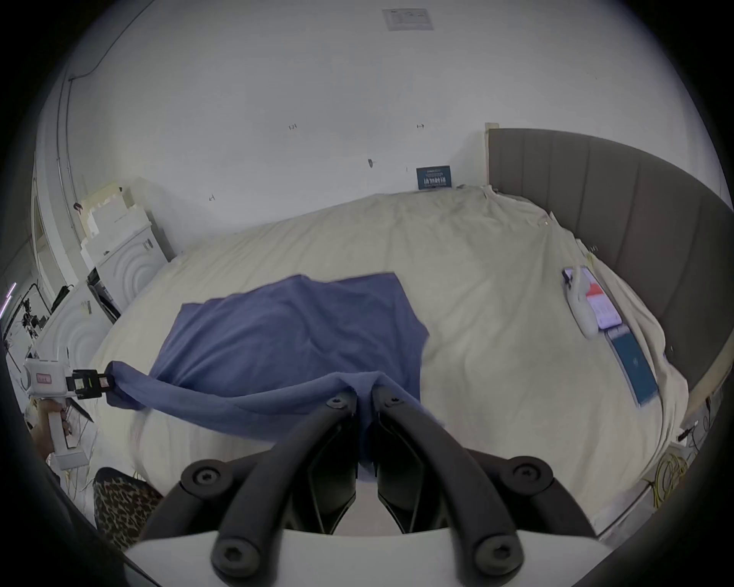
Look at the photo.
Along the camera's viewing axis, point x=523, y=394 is 0.213 m out.
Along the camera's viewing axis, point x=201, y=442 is 0.225 m out.
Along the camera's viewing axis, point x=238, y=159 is 0.913 m out.
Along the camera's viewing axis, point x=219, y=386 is 0.301 m out.
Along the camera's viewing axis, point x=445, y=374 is 0.268 m out.
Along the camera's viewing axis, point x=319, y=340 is 0.340 m out.
